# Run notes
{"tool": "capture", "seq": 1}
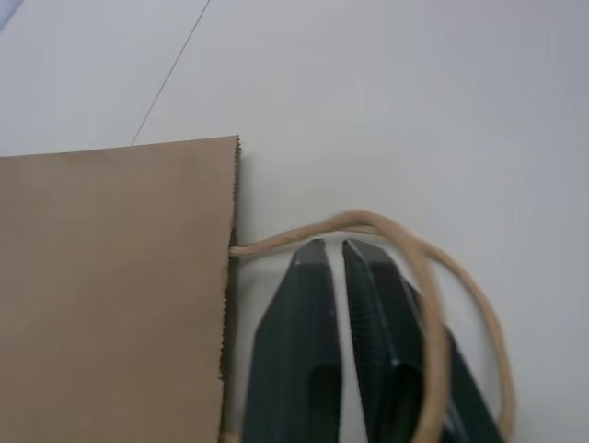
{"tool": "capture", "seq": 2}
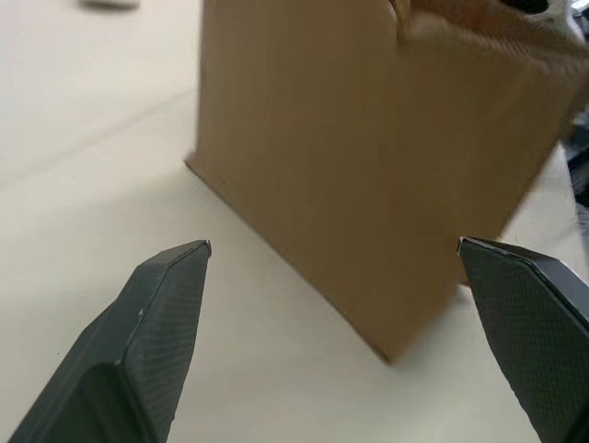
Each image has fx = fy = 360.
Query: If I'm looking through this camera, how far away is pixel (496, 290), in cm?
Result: 8.3
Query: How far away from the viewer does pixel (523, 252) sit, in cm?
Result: 7.9
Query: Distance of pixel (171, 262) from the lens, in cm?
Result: 7.6
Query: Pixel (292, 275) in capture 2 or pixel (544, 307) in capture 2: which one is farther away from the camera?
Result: pixel (292, 275) in capture 2
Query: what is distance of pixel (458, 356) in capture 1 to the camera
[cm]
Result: 6.3
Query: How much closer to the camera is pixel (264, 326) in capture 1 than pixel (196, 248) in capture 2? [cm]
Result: 2.3
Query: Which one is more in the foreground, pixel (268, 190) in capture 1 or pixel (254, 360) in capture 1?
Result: pixel (254, 360) in capture 1
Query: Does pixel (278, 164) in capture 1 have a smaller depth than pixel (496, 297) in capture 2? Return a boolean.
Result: False
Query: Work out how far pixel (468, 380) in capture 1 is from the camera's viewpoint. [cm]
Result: 6.2
